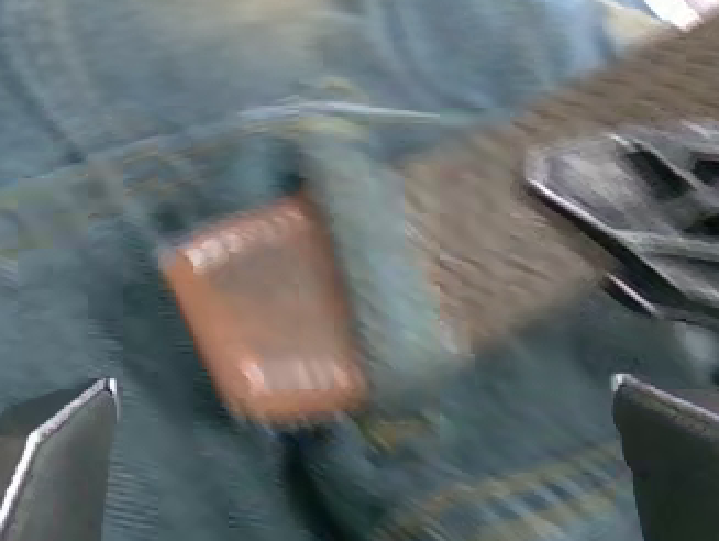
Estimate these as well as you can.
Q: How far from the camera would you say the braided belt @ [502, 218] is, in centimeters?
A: About 14.0 cm.
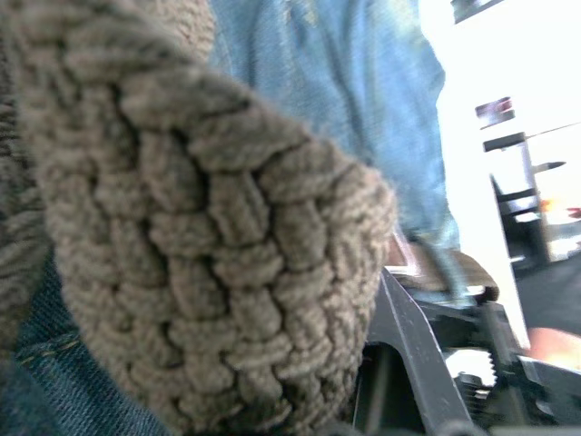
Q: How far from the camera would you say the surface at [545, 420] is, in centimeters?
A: About 11.4 cm.
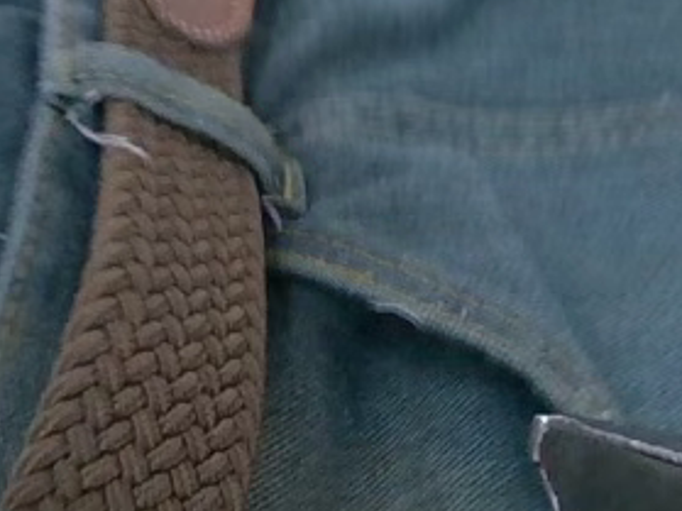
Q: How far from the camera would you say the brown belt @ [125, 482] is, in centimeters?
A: About 10.4 cm.
